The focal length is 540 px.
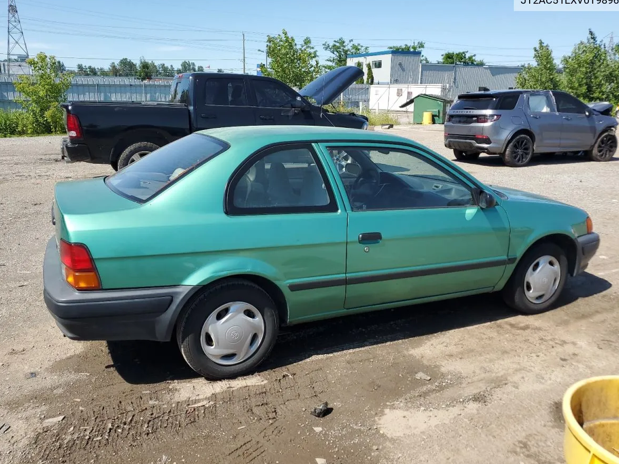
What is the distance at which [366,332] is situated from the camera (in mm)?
4333

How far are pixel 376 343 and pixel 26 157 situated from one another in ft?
45.8

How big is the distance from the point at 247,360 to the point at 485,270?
2058 mm

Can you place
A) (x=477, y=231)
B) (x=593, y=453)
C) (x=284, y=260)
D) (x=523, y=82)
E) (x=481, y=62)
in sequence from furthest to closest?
(x=481, y=62)
(x=523, y=82)
(x=477, y=231)
(x=284, y=260)
(x=593, y=453)

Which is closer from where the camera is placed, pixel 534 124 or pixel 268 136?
pixel 268 136

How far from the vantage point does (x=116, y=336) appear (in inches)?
129

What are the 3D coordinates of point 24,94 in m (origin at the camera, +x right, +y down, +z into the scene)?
(-11.69, -5.63, 21.97)

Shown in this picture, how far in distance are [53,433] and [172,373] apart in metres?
0.84

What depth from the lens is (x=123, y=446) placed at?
114 inches

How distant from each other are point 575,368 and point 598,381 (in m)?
1.95

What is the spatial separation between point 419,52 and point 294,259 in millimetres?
57599

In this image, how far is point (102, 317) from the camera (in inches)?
124

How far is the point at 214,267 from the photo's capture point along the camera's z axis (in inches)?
131

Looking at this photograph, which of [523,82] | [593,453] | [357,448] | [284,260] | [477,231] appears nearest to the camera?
[593,453]

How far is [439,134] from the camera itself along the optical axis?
2258 cm

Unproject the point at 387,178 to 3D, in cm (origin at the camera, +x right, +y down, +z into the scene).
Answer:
(62, -43, 431)

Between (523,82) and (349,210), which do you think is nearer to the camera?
(349,210)

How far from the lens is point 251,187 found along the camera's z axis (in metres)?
3.57

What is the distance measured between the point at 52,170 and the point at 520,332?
11.2 m

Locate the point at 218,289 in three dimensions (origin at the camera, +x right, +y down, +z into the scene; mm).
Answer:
(-573, 365, 3384)

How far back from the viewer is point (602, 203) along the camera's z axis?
943 cm

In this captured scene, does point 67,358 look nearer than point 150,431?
No

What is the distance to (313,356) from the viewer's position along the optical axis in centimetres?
392
